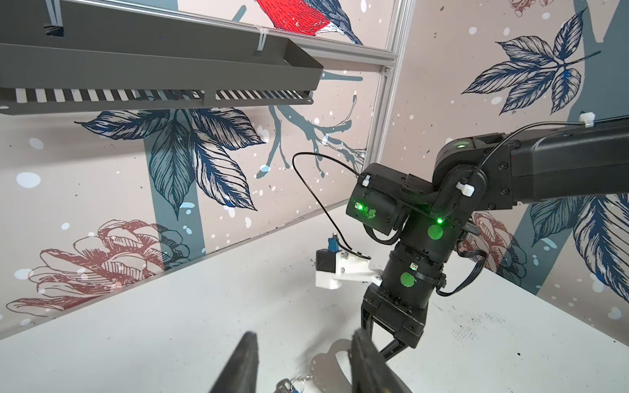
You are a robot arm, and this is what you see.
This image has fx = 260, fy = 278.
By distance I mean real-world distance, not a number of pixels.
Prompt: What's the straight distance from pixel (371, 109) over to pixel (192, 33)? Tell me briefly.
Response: The distance separating pixel (371, 109) and pixel (192, 33) is roughly 23 in.

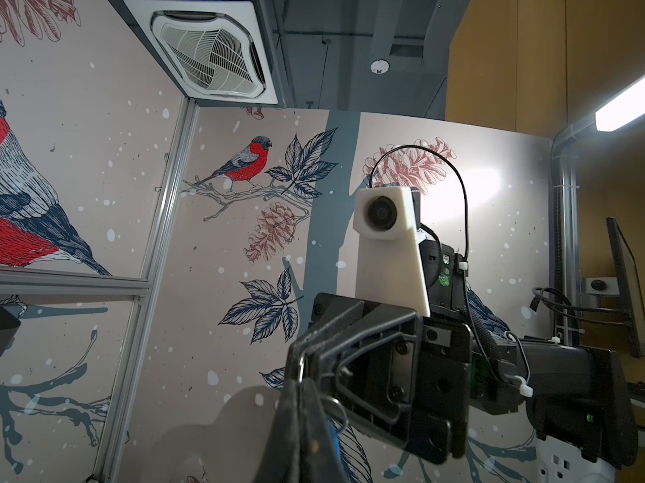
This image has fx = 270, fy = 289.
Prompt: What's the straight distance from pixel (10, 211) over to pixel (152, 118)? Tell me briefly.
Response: The distance separating pixel (10, 211) and pixel (152, 118) is roughly 15 in.

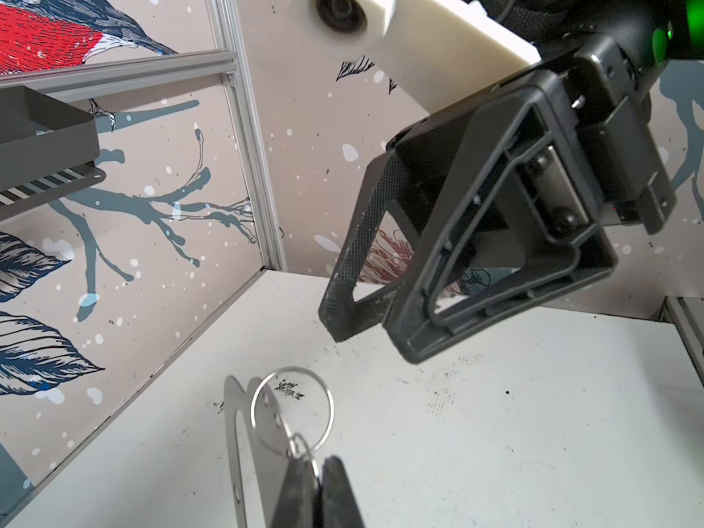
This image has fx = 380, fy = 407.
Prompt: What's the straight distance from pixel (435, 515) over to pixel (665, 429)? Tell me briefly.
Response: The distance separating pixel (435, 515) and pixel (665, 429) is roughly 11 in.

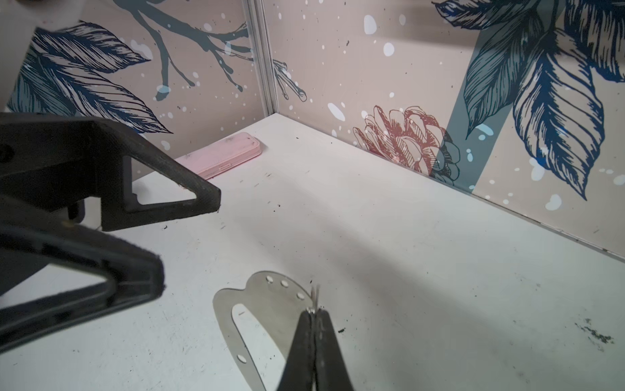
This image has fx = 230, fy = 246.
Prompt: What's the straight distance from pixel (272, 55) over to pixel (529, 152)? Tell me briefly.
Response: The distance separating pixel (272, 55) and pixel (529, 152) is roughly 26 in.

